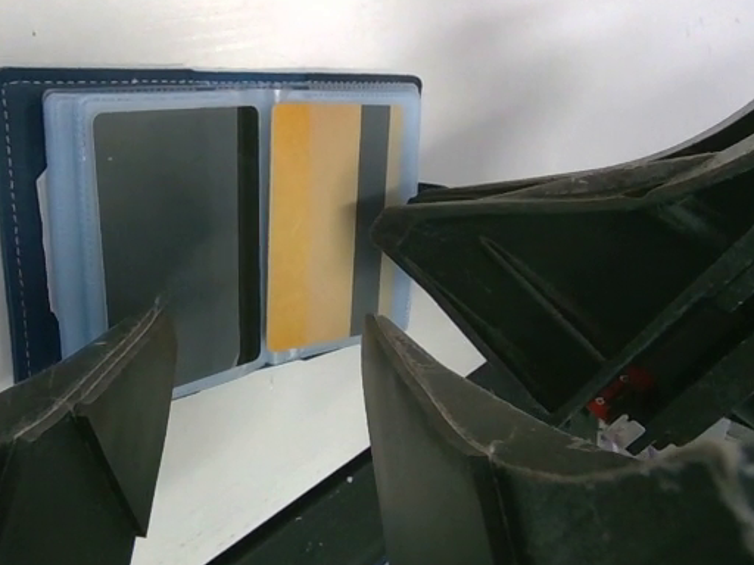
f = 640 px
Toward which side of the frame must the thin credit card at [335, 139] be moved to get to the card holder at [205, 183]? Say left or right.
left
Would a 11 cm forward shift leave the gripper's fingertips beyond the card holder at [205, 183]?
yes
